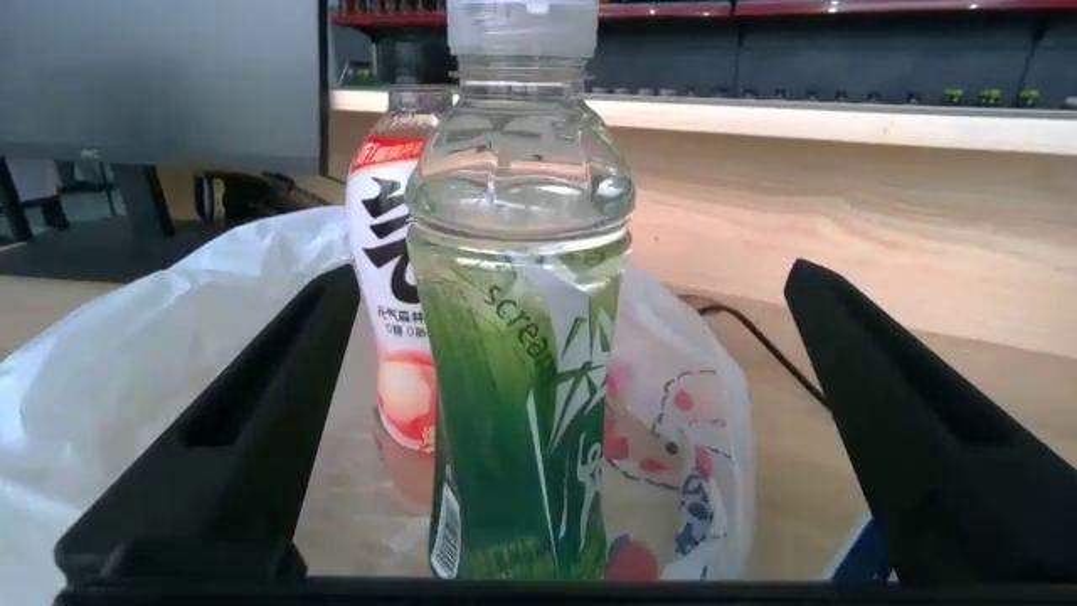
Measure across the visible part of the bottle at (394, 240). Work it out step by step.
Real size ≈ 14.8 cm
Endpoints: (385, 428), (402, 86)
Apparent size = sqrt((402 - 385)^2 + (428 - 86)^2) = 342 px
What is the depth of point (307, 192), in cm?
70.3
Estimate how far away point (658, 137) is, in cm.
51.2
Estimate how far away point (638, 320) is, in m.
0.314
